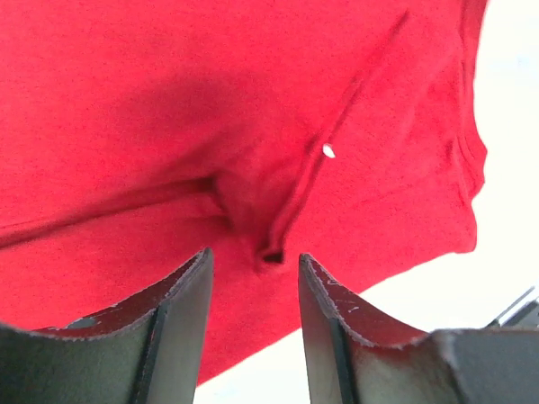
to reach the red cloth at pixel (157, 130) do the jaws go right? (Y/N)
N
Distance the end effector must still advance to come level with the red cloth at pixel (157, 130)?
5.8 centimetres
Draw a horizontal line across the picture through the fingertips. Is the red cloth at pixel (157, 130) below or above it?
above
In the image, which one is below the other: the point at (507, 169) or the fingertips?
the fingertips
